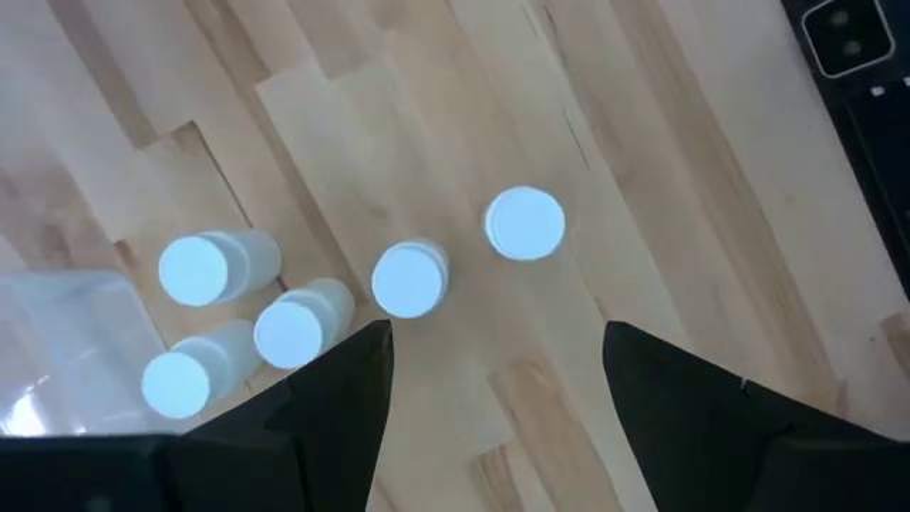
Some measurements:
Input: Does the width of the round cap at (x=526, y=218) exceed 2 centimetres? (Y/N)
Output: Y.
